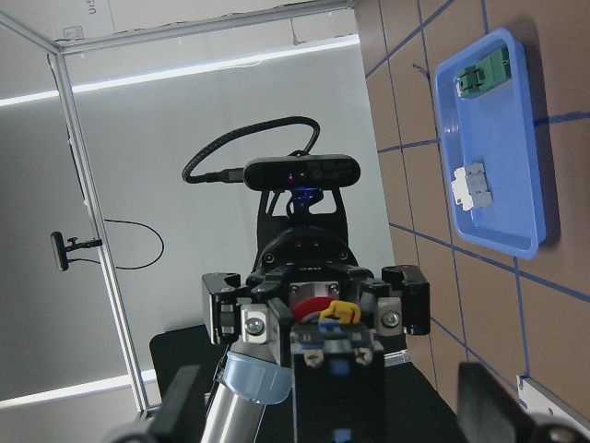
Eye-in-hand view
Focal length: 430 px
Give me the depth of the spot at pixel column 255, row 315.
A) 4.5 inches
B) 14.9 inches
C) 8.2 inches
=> C)
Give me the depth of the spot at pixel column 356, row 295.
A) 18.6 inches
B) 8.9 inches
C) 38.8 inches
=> B)
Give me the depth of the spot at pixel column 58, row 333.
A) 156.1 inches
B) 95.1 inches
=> B)
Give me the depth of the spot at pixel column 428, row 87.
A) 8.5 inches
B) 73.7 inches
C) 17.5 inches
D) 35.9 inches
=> D)
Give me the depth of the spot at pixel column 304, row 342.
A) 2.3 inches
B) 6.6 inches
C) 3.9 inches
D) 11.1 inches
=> B)
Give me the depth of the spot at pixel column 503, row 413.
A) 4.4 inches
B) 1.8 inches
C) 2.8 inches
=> A)
